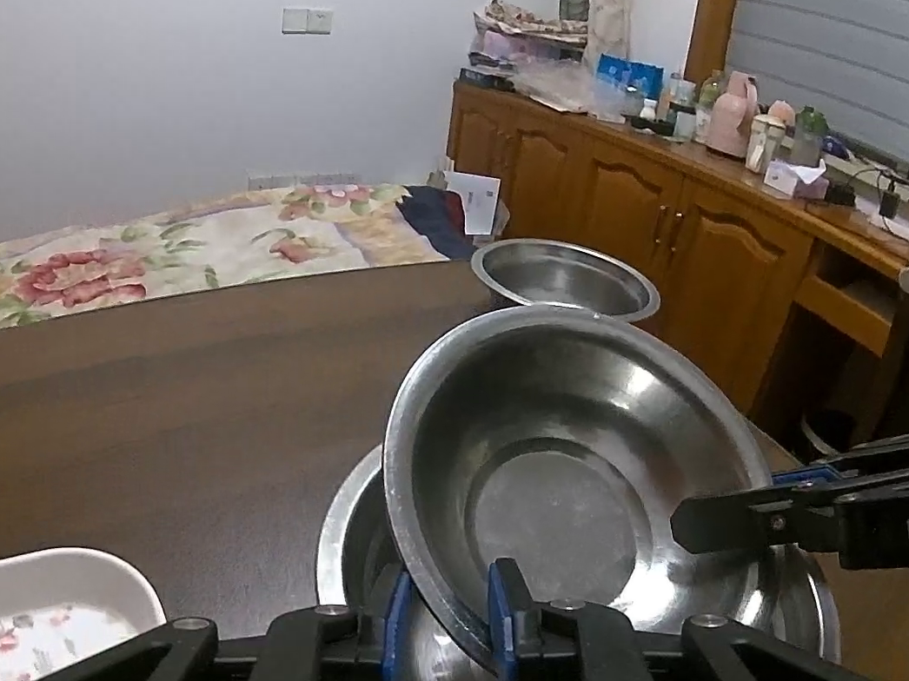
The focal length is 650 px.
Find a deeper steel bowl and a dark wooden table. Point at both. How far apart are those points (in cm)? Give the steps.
Deeper steel bowl: at (564, 280), depth ≈ 48.1 cm
Dark wooden table: at (104, 417), depth ≈ 31.4 cm
Gap across the image ≈ 29.4 cm
Depth gap = 48.1 - 31.4 = 16.7 cm
Straight-line distance = √(gap across the image² + depth gap²) = √(29.4² + 16.7²) = 33.8 cm
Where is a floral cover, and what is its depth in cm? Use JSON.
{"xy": [104, 259], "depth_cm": 110.9}
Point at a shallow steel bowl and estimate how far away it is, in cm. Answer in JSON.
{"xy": [564, 452], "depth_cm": 22.2}
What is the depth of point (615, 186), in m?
1.62
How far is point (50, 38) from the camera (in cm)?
142.7
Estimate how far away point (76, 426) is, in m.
0.30
